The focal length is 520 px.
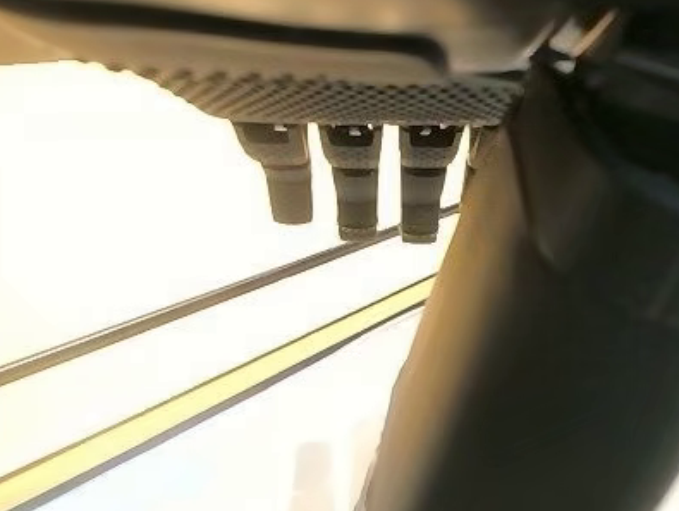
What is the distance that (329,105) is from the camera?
0.08 meters

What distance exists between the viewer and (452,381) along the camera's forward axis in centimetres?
6.4

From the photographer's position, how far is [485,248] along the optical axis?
0.06 metres

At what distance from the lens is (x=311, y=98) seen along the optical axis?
0.257 ft

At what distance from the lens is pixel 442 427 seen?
0.215 ft

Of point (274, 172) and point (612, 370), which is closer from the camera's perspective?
point (612, 370)

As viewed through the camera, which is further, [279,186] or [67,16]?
[279,186]

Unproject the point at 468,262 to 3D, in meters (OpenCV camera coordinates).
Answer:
(0.016, 0.001, 0.062)

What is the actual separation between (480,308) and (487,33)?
3.0 cm

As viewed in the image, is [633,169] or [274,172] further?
[274,172]

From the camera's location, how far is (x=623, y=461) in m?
0.06

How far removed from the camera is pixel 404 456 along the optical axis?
0.07m

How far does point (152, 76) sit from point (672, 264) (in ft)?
0.21

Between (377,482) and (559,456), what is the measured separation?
0.102 feet

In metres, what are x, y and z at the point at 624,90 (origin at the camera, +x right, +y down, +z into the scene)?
(0.028, -0.017, 0.049)

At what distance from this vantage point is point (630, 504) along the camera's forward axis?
0.06 m

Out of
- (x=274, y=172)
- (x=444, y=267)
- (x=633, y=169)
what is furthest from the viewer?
(x=274, y=172)

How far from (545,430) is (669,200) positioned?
0.099 ft

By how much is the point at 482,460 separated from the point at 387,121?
5.8 centimetres

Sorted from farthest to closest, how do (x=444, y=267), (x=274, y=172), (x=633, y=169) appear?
1. (x=274, y=172)
2. (x=444, y=267)
3. (x=633, y=169)

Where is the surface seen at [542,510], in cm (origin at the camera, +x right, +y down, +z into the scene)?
(2.6, 3.3, 6.4)

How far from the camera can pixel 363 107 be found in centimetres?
8.2
